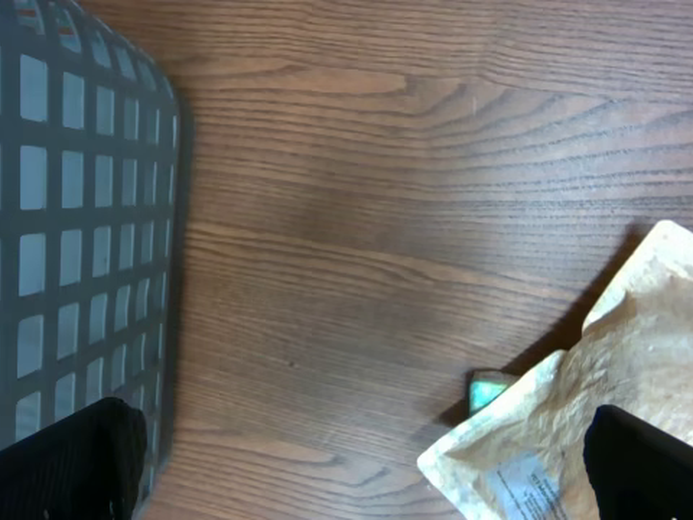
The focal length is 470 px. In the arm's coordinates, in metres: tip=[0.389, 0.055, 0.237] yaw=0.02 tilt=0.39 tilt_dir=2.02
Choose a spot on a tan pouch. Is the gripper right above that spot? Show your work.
Tan pouch: at (683, 390)
Going straight down, the gripper lands at: (416, 276)
Offset right in the image ≈ 0.135 m
Offset up in the image ≈ -0.040 m
Image right, in the arm's axes = (cos(yaw), sin(yaw)) = (cos(0.02), sin(0.02)) = (1.000, 0.020)
Image up, in the arm's axes = (-sin(yaw), cos(yaw)) = (-0.020, 1.000)
Move = offset right * image right + offset up * image up = 0.135 * (1.000, 0.020) + (-0.040) * (-0.020, 1.000) = (0.136, -0.037) m
Target = tip + move = (0.389, 0.055) + (0.136, -0.037) = (0.525, 0.018) m
Distance to move = sqrt(0.136^2 + (-0.037)^2) = 0.141 m
Lined up (within 0.02 m)? 0.141 >= 0.02, so no
